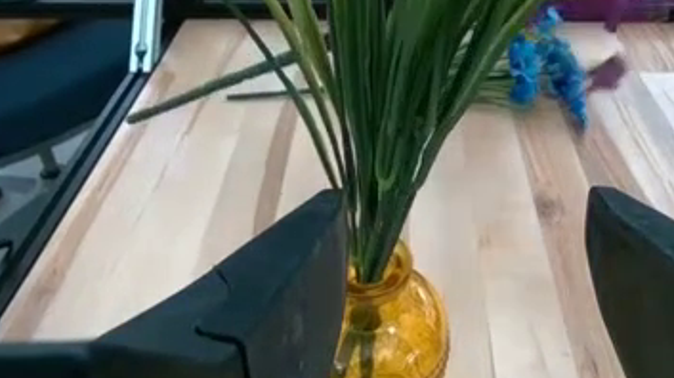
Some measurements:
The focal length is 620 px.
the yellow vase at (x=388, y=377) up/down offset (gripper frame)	down 11.3 cm
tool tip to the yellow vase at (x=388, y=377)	14.1 cm
